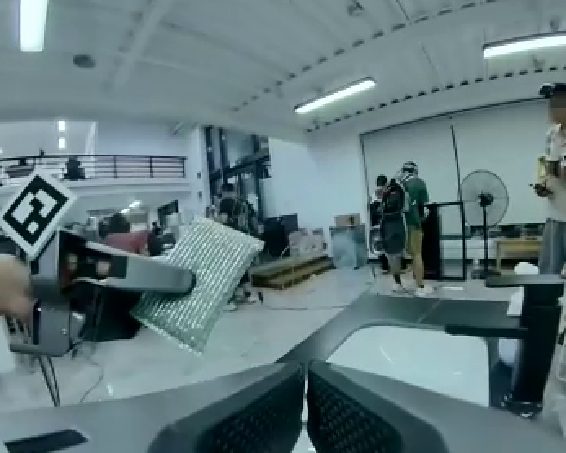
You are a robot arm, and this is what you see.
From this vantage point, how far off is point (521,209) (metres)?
2.75 m
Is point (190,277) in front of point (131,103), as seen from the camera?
Yes
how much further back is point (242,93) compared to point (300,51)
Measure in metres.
0.86 m
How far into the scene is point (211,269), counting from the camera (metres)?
0.23 m
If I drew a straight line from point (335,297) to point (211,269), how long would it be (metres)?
3.00 m
